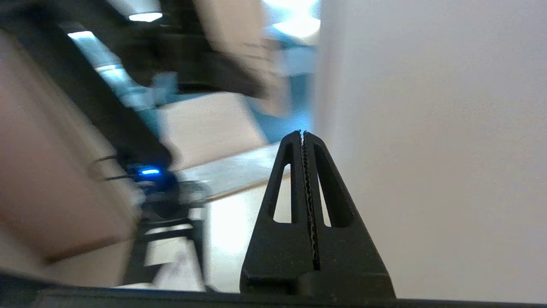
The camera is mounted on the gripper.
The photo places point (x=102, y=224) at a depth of 104.4 centimeters.
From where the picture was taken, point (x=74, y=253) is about 107.7 centimeters away.
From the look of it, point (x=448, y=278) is 46.9 centimeters from the camera.
